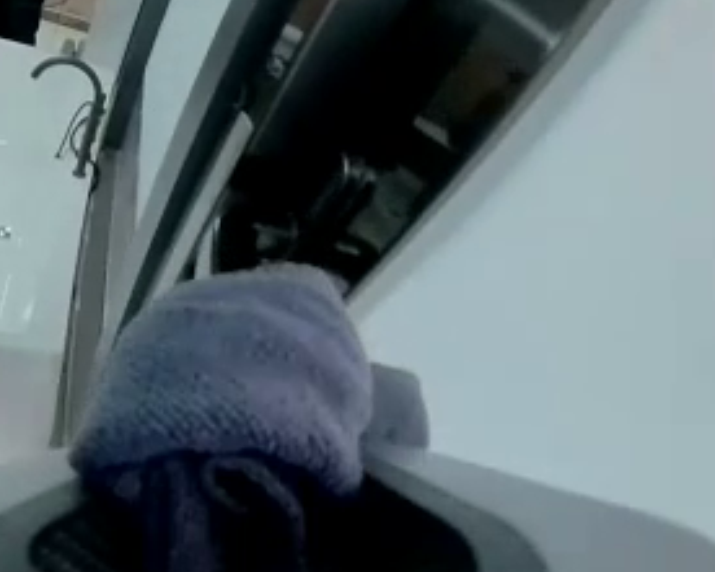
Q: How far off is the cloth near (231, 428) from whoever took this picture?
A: about 0.074 meters
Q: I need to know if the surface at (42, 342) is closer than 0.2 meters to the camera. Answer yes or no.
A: no
